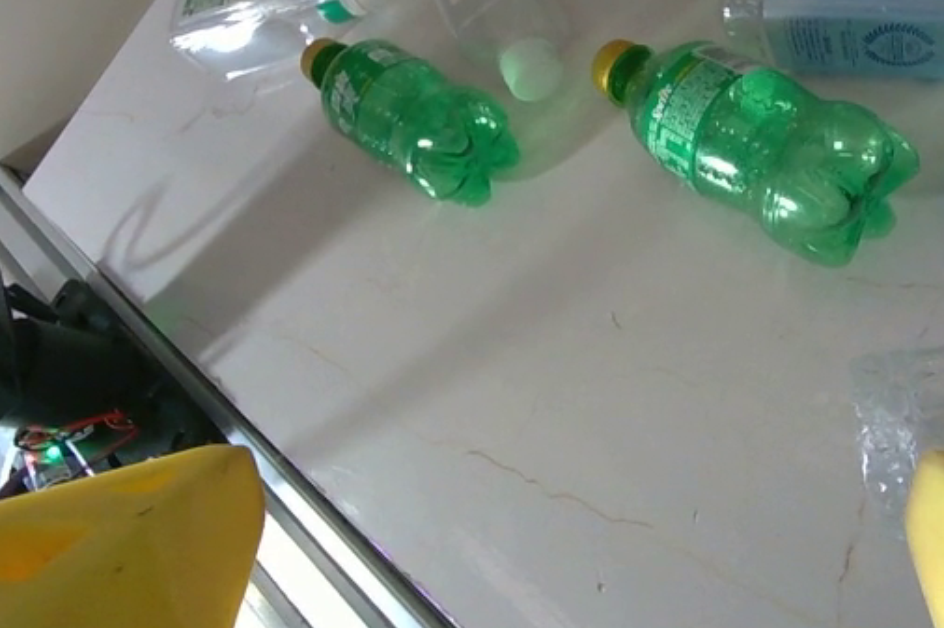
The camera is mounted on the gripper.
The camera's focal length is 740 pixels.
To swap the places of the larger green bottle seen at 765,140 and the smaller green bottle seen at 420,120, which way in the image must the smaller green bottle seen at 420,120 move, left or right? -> Right.
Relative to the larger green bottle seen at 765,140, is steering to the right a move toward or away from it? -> Toward.
